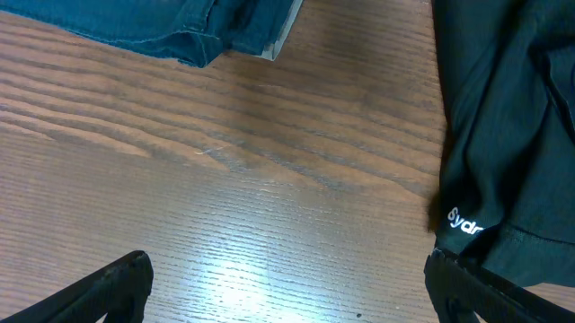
left/right distance from the fingertips to the black garment near (506, 39)
Use m. Format: JSON Count right as positive. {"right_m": 0.157}
How much should the hand move up or down, in its own frame, to line up with the black garment near (506, 39)? Use m. Format: JSON Count up as positive. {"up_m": 0.060}
right of the claw: the tiny white logo near (468, 227)? Format: JSON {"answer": true}
How far does the TCP still need to travel forward to reach the level of the black garment near (506, 39)? Use m. Format: JSON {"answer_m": 0.157}
Estimate depth: the tiny white logo near (468, 227). Use m. Format: JSON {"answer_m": 0.194}
